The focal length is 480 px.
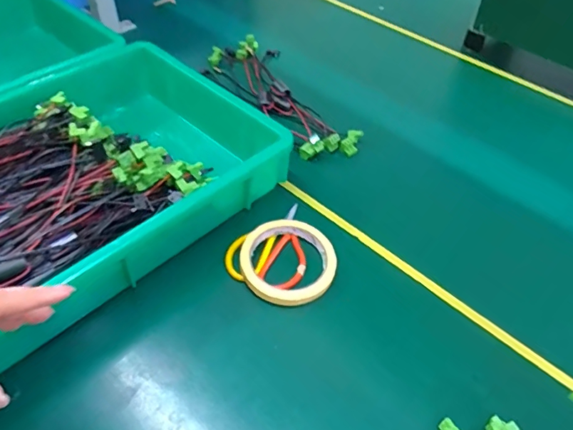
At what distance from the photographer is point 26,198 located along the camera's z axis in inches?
17.27

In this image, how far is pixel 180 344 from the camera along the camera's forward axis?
43.0cm

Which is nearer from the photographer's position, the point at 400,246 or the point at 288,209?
the point at 288,209

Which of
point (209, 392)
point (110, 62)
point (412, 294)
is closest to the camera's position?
point (209, 392)

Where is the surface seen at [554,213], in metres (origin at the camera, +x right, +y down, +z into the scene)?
(0.423, -0.002, 0.751)

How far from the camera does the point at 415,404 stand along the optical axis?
39.8cm

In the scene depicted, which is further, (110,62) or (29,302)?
(110,62)

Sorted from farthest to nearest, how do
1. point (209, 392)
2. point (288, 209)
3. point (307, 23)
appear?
point (307, 23) > point (288, 209) > point (209, 392)

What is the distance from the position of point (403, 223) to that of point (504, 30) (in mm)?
360

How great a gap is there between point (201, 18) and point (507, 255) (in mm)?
723

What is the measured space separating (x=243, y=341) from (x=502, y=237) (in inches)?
20.84

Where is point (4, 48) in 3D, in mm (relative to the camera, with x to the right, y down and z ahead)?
(-505, -299, 852)

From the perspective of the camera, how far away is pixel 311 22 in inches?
41.39

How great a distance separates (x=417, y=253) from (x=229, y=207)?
421mm

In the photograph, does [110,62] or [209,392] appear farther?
[110,62]

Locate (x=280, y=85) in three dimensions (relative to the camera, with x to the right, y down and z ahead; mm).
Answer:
(-9, -182, 669)

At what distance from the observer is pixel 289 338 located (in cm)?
43.4

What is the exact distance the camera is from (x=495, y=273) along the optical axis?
0.769 m

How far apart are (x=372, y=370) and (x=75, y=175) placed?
0.328 metres

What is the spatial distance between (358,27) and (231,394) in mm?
922

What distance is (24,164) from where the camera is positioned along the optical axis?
465mm

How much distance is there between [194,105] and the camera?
631 mm

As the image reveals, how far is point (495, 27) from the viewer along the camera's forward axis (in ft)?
2.594
